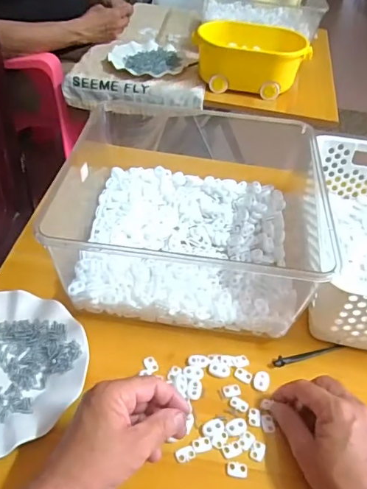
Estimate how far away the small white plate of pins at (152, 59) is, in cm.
107.9
